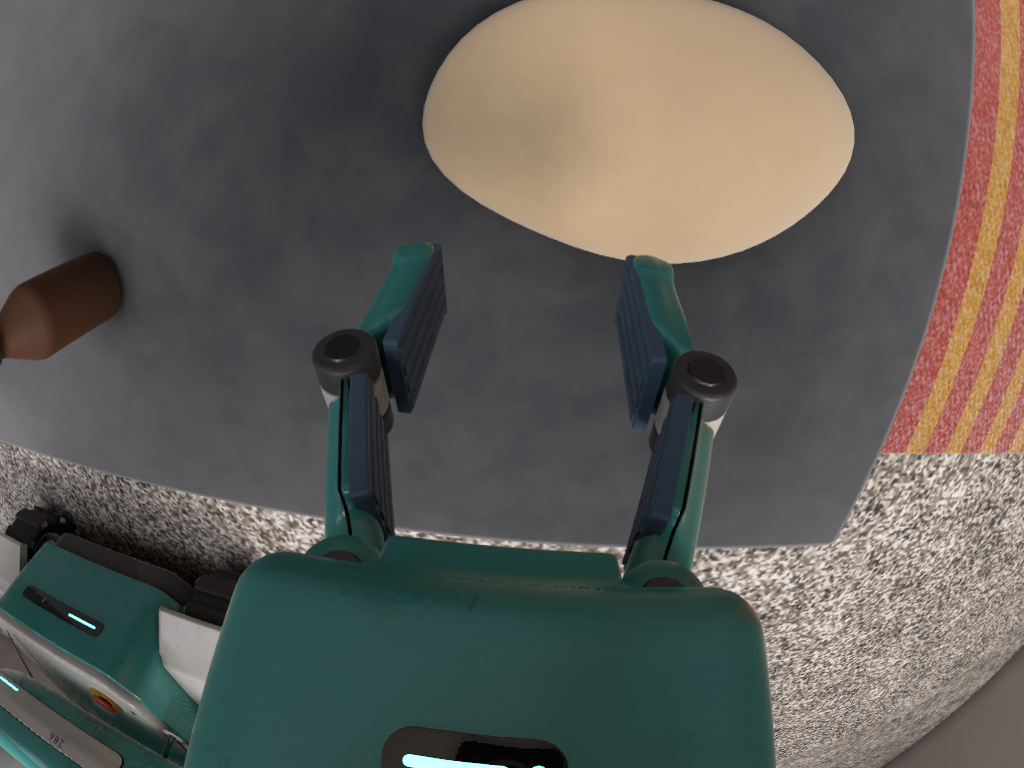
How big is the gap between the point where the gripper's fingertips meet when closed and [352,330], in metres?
0.05

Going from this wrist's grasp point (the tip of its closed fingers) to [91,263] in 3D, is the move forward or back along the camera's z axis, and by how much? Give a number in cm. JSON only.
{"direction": "forward", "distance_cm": 12.5}

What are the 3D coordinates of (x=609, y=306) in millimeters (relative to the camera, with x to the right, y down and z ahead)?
(55, -44, 274)

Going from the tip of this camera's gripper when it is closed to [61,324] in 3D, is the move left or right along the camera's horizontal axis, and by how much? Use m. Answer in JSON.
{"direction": "left", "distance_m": 0.301}

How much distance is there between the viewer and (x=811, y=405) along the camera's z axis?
0.29 m

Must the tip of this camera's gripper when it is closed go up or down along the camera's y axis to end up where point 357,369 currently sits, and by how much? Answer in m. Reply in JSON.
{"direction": "down", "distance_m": 0.018}

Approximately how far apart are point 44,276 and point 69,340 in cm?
4.9

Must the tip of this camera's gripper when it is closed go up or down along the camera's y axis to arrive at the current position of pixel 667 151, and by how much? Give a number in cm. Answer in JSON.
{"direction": "up", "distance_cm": 7.7}

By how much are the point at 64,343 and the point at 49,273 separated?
0.05 m

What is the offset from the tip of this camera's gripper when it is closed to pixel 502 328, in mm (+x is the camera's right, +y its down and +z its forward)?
(-10, -11, 151)

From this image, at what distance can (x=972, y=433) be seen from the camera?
337 mm

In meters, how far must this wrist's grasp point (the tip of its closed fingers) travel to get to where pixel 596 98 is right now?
0.11

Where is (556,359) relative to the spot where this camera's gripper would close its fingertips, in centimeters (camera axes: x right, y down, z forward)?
(2.1, 0.6, 15.8)

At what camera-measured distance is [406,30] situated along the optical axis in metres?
0.21

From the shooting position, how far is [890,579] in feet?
1.47

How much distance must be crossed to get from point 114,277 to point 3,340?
103 millimetres

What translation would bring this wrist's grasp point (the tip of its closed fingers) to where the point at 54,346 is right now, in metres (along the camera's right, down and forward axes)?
(-0.308, -0.004, 0.096)

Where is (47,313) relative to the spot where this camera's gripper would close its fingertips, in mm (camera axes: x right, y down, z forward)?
(-302, -24, 83)

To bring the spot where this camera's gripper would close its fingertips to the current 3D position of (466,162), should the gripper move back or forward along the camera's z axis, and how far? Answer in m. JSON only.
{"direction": "forward", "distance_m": 0.072}

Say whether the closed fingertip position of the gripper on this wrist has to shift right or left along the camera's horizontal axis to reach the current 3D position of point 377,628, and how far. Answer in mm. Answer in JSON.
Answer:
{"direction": "left", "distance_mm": 20}
